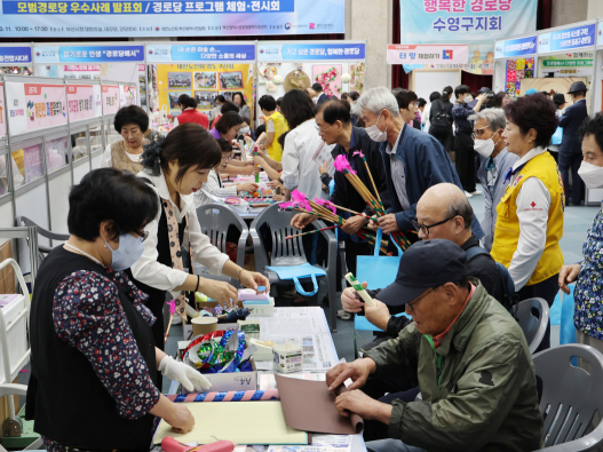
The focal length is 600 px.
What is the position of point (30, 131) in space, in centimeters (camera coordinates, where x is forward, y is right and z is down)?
(431, -196, -69)

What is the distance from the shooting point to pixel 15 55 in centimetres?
1081

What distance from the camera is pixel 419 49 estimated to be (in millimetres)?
11568

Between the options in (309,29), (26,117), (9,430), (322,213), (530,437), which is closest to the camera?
(530,437)

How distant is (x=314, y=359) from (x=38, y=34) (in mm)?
12619

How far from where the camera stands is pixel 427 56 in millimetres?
11578

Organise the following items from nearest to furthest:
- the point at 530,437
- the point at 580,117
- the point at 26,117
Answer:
the point at 530,437, the point at 26,117, the point at 580,117

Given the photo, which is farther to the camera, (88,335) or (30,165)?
(30,165)

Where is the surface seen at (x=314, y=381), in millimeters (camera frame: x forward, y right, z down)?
(1881, 39, 488)

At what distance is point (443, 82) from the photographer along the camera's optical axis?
43.9 feet

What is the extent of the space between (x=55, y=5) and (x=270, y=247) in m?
10.2

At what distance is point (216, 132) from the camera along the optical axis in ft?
19.3

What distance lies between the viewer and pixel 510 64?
33.4 ft

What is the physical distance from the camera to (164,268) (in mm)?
2166

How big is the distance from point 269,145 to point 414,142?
3886 millimetres

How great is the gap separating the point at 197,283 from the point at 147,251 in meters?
0.22

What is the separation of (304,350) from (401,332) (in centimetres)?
36

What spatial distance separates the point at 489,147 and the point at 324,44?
6.98 m

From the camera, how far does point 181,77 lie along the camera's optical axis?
1045 cm

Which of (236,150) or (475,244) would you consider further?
(236,150)

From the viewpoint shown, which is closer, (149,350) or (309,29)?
(149,350)

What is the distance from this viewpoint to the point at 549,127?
2.76 metres

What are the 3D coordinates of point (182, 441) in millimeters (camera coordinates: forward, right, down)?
(1556, -310, 560)
